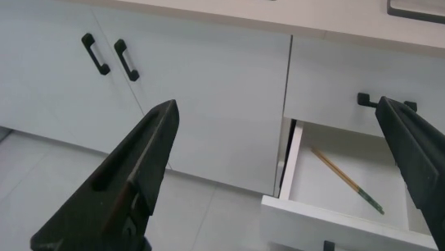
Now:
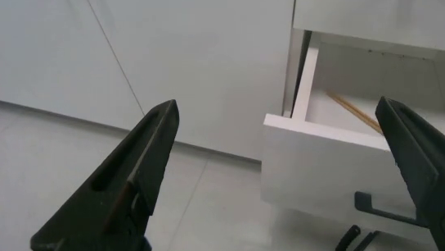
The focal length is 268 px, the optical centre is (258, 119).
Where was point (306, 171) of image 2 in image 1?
[290, 226]
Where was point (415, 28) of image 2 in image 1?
[367, 127]
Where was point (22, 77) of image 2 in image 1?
[65, 124]
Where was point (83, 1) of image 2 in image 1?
[126, 88]
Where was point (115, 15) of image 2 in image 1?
[150, 99]
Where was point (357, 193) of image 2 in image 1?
[325, 242]
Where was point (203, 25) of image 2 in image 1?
[217, 110]
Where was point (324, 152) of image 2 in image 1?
[301, 219]
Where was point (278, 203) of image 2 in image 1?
[272, 240]
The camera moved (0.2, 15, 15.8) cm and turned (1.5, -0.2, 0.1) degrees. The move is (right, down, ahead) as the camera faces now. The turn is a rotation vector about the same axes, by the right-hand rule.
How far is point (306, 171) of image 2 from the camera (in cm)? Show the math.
In image 1: (290, 226)
Lens distortion: small
Without the rotation = (290, 226) rotated by (-1.5, 0.2, -0.1) degrees = (291, 234)
Disparity in y = 234 - 171 = 63 px
Pixels from centre = 234 - 119 = 115 px
Depth = (focal length × move down - pixels from centre × move ahead) / disparity = (268 × 15 - 115 × 15.8) / 63 = (4020 - 1817) / 63 = 2203 / 63 = 35.0 cm
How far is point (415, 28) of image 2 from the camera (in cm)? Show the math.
In image 1: (367, 127)
Lens distortion: small
Without the rotation = (367, 127) rotated by (-1.5, 0.2, -0.1) degrees = (368, 134)
Disparity in y = 134 - 28 = 106 px
Pixels from centre = 134 - 119 = 15 px
Depth = (focal length × move down - pixels from centre × move ahead) / disparity = (268 × 15 - 15 × 15.8) / 106 = (4020 - 237) / 106 = 3783 / 106 = 35.7 cm
